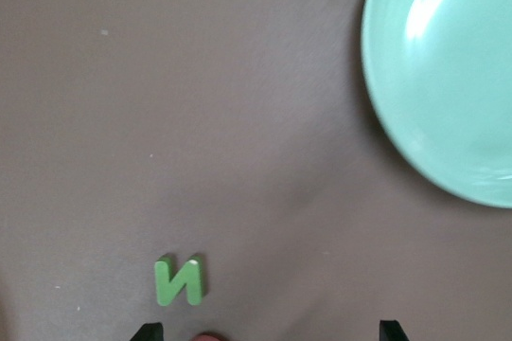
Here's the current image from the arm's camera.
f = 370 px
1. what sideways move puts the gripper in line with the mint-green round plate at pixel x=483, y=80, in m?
0.132 m to the right.
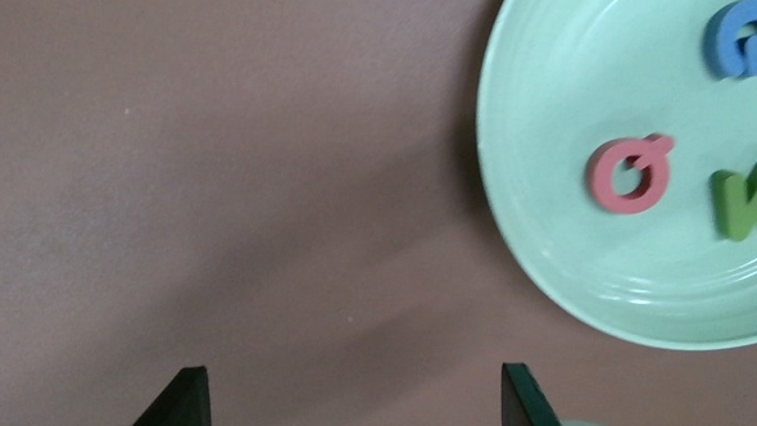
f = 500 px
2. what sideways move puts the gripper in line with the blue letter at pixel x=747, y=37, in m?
0.157 m to the right.
